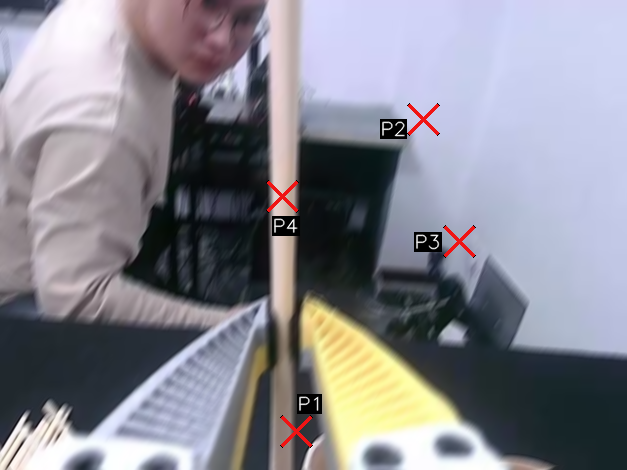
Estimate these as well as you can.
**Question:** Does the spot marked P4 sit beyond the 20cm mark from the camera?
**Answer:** no

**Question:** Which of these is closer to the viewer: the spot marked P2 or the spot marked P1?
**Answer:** spot marked P1

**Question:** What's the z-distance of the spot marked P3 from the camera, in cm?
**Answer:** 175.7

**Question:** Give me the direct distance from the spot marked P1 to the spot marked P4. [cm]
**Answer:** 38.0

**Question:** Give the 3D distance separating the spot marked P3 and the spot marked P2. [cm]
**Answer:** 49.5

